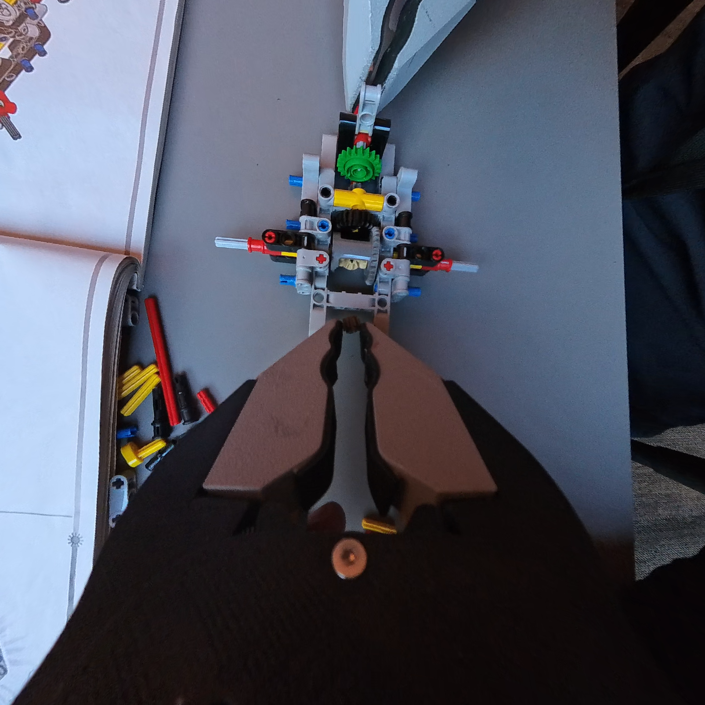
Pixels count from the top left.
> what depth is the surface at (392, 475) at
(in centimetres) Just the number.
6.8
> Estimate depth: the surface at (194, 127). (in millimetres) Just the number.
156
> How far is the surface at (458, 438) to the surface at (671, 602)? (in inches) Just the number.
8.7
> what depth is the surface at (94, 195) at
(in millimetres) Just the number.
143
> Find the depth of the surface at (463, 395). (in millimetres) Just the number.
90
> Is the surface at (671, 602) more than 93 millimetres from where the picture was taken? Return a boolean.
True
